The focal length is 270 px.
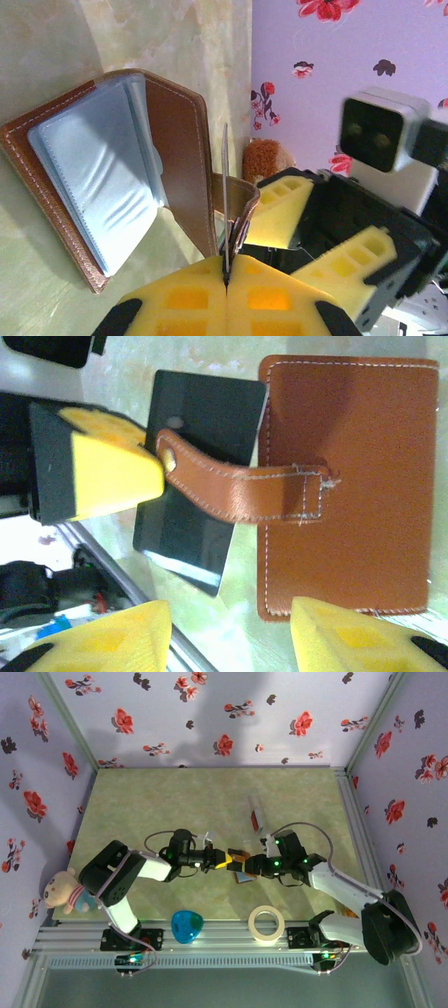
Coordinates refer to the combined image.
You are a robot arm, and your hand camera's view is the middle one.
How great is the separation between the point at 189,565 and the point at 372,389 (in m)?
0.102

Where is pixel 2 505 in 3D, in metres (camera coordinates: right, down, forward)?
(-0.116, 0.001, 0.140)

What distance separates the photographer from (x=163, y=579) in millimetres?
305

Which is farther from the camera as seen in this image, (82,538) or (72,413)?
(82,538)

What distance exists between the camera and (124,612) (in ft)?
0.266

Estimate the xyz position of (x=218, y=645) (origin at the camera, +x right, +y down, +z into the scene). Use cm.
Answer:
(-0.7, 12.6, 24.2)

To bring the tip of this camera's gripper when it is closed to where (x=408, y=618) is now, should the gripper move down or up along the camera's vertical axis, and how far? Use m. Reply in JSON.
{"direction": "down", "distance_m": 0.020}

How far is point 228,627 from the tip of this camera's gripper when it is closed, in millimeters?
153

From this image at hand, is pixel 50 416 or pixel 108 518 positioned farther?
pixel 108 518

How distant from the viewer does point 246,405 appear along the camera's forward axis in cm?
9.5

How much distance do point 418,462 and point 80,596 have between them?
454 mm

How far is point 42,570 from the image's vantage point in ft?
1.297

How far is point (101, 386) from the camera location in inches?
15.90

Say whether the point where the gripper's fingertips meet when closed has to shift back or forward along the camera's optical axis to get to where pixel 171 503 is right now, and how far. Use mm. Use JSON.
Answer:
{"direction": "forward", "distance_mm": 25}

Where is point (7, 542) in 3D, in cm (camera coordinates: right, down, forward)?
(-50.9, 9.0, 62.9)

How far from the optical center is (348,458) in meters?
0.106

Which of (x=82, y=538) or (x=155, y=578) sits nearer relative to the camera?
(x=155, y=578)

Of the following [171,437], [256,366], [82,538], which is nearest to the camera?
[171,437]

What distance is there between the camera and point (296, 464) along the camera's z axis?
0.345 ft

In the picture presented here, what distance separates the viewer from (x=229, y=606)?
0.747 ft

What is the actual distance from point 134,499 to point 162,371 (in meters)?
0.055

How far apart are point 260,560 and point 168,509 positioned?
0.045 meters

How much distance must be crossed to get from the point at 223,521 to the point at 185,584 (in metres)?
0.189

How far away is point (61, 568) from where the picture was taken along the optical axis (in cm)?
66.7

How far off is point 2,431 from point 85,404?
0.042m

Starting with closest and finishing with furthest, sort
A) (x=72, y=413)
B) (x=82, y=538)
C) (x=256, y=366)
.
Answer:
(x=72, y=413) < (x=256, y=366) < (x=82, y=538)

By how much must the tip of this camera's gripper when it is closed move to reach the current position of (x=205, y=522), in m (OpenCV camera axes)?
(-0.010, -0.029, 0.016)
